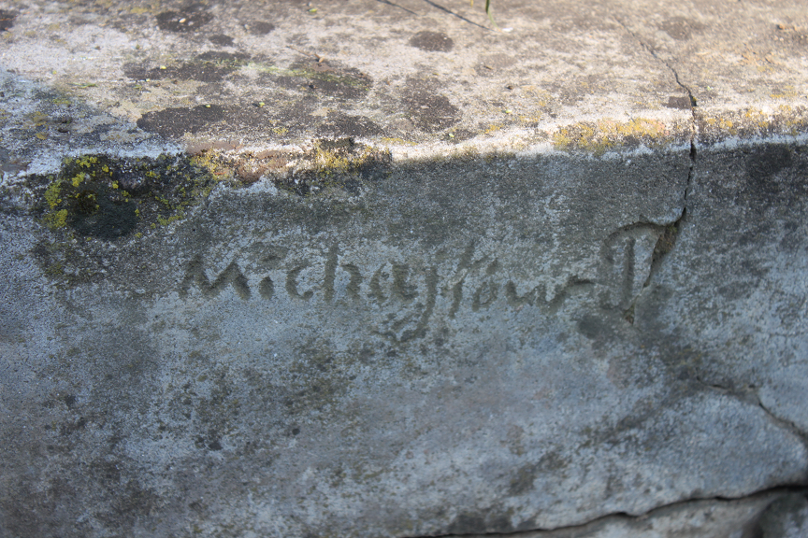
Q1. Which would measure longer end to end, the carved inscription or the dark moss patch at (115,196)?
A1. the carved inscription

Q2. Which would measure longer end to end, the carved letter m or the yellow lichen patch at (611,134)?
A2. the yellow lichen patch

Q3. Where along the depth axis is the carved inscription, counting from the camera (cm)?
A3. 38.8 centimeters

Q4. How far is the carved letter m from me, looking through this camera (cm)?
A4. 37.4 centimeters

